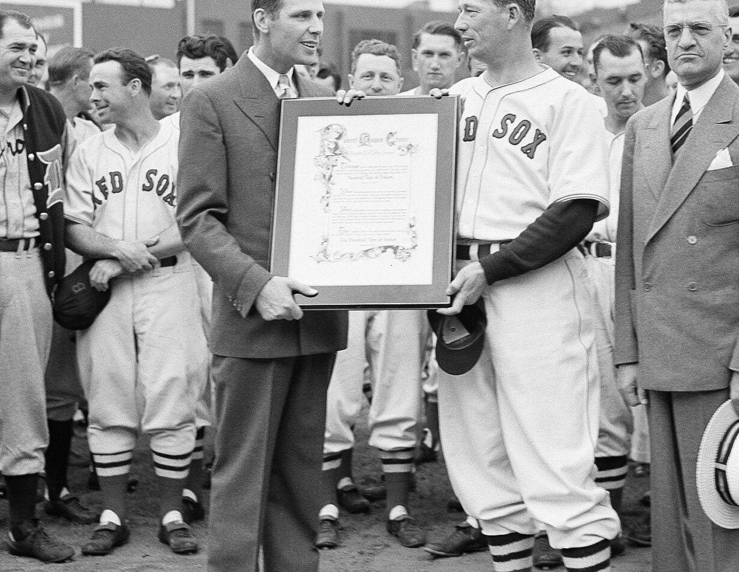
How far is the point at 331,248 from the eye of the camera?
16.0 feet

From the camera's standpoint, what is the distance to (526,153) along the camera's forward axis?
483 cm

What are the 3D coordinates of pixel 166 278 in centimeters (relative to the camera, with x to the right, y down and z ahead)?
(-93, -4, 682)

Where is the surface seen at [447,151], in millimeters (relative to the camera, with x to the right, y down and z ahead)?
(259, -447, 4846)

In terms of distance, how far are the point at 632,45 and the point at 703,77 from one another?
6.63 ft

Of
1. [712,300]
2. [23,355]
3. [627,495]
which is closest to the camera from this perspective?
[712,300]

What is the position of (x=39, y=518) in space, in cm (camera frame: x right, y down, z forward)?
(-163, 115, 749)

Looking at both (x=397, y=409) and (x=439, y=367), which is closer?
(x=439, y=367)

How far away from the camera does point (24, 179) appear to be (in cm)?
653

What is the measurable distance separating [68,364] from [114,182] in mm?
1094

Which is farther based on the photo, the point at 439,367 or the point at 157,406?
the point at 157,406

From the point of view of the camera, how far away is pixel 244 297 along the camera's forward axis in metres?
4.79

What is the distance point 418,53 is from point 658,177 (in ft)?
8.88

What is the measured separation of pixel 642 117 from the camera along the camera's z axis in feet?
16.5

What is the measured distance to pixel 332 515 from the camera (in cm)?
702

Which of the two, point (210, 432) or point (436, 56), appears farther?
point (210, 432)

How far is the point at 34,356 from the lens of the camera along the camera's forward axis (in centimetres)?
660

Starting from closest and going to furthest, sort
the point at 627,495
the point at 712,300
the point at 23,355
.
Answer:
the point at 712,300 → the point at 23,355 → the point at 627,495

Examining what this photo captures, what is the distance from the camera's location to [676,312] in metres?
4.70

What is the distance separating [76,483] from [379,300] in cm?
419

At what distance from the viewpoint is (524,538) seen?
4.96 meters

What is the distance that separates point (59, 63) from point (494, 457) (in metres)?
4.18

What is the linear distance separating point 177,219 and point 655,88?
3.65 meters
